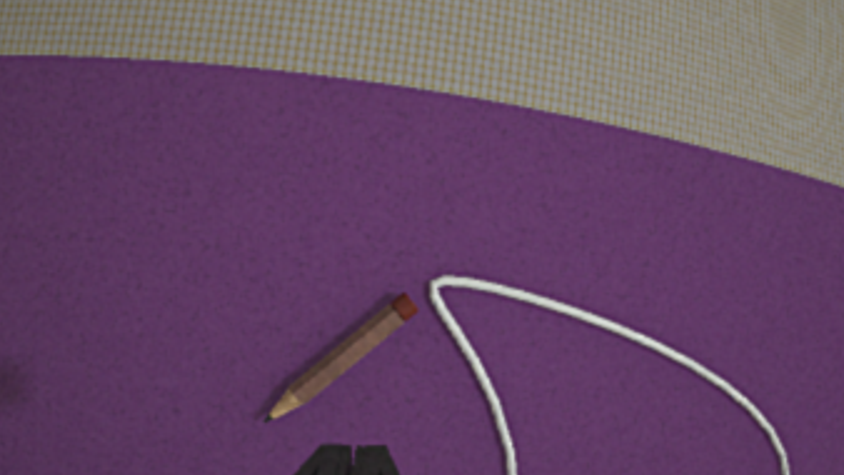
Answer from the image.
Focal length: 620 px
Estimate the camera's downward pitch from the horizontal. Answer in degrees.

78

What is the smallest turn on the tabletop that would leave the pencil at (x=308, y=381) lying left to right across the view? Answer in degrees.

38

